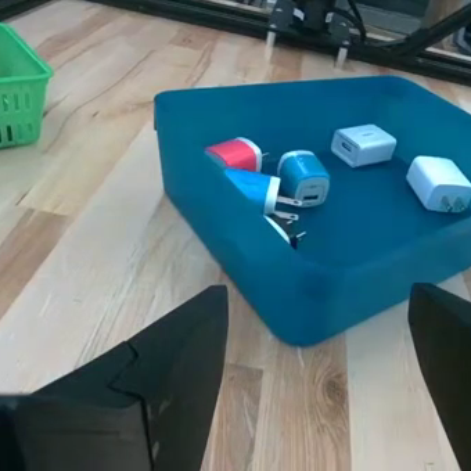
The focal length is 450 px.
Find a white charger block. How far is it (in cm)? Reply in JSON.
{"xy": [442, 187], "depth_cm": 36.0}
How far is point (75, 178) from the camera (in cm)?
32.1
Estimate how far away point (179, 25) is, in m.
0.651
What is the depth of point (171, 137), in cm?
27.9
